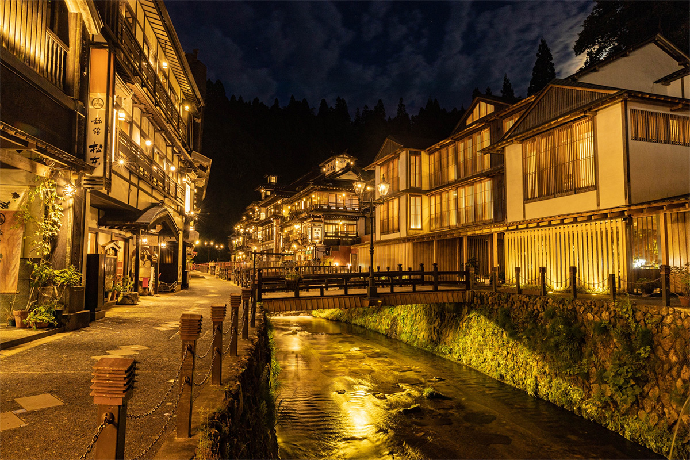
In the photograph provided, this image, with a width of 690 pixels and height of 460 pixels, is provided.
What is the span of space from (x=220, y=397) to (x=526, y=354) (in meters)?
11.5

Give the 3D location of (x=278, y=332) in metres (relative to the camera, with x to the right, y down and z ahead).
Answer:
(-4.18, 6.41, 24.03)

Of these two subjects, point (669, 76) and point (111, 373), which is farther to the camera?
point (669, 76)

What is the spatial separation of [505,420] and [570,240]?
7504 mm

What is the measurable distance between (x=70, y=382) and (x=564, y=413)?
1233 centimetres

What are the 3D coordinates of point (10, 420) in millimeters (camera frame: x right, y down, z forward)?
(-4101, 2331, 4719)

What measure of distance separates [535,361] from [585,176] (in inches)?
304

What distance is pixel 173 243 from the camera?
25.2 m

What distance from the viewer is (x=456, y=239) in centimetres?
2555

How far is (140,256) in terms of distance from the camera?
19.9 meters

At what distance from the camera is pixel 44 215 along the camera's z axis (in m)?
10.4

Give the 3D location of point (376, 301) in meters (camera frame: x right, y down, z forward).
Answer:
(1.30, 2.92, 15.72)

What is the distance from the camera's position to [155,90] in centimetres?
1881

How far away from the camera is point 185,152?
25.7 meters

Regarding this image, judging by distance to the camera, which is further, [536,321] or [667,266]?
[536,321]

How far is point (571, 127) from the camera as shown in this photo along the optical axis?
16016 mm

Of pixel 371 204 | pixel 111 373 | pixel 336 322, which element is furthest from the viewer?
pixel 336 322

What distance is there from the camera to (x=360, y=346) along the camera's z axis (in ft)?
66.2

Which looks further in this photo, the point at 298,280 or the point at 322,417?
the point at 298,280

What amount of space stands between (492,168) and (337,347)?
1394 cm

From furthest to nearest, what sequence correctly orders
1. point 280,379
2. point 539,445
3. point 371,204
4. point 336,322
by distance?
point 336,322
point 371,204
point 280,379
point 539,445

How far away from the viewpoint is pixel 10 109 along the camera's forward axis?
896 centimetres

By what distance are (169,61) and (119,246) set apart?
12.2 metres
